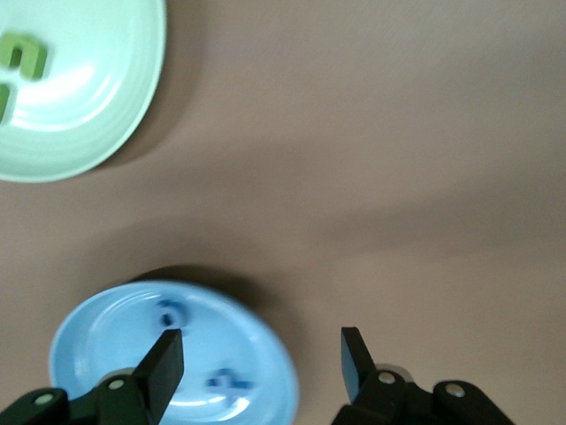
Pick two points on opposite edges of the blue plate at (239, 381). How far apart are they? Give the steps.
True size: about 17.5 cm
Opposite edges: (50, 352), (286, 352)
Size in pixels = 286 - 50 = 236 px
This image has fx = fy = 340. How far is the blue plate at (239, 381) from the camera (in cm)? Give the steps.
Depth = focal length * true size / size in pixels = 340 * 17.5 / 236 = 25.2 cm
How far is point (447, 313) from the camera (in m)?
0.26
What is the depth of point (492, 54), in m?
0.20
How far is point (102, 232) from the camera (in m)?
0.25
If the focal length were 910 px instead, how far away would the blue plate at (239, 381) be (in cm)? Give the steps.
Depth = focal length * true size / size in pixels = 910 * 17.5 / 236 = 67.5 cm
